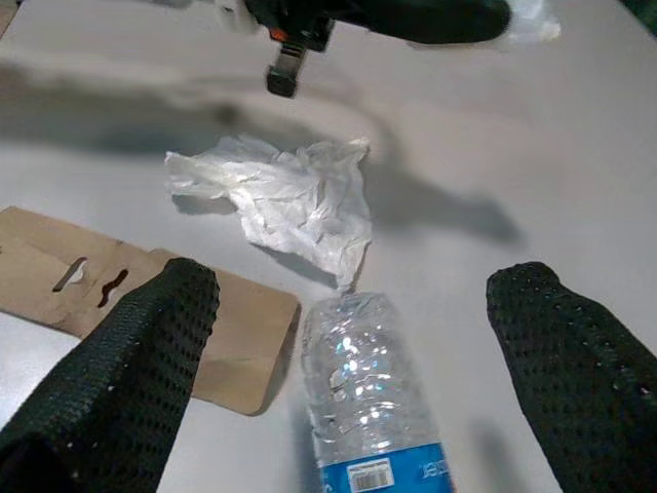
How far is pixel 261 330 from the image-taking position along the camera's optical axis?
198 mm

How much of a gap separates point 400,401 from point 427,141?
8.19 inches

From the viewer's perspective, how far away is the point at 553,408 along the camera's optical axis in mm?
73

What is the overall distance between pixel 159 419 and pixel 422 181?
0.800ft

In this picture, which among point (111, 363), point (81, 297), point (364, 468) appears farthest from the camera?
point (81, 297)

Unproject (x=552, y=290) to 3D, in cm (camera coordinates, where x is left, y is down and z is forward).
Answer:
(-4.3, 0.9, 7.9)

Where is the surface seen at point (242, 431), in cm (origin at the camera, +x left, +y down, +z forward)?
(3.7, 8.0, 17.6)

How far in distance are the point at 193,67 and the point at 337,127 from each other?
111 mm

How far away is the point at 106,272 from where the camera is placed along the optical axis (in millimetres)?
198

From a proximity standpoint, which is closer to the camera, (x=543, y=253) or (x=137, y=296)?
(x=137, y=296)

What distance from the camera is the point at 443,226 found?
0.869ft

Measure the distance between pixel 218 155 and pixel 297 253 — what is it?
0.083 meters

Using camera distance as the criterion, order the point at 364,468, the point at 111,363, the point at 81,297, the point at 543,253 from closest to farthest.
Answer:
the point at 111,363
the point at 364,468
the point at 81,297
the point at 543,253

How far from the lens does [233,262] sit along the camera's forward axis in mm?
219

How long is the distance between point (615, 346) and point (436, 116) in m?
0.293

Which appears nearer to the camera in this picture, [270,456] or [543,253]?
[270,456]

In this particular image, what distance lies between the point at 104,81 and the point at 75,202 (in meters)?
0.100

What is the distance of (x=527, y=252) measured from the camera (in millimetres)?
269

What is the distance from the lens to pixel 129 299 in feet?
0.247

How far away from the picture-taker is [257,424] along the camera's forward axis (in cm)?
17.9

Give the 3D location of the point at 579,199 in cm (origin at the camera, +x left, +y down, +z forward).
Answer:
(-18.8, -3.3, 31.0)

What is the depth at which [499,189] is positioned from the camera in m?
0.297

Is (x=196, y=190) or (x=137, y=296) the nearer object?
(x=137, y=296)
